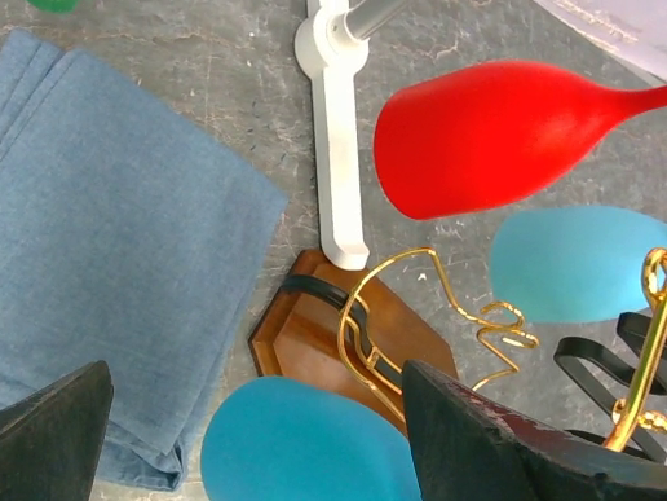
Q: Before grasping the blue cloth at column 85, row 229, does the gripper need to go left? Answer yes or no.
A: yes
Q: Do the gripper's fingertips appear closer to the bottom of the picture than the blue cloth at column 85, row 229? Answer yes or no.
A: yes
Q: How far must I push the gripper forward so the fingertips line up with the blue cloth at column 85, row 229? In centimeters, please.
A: 16.0 centimeters
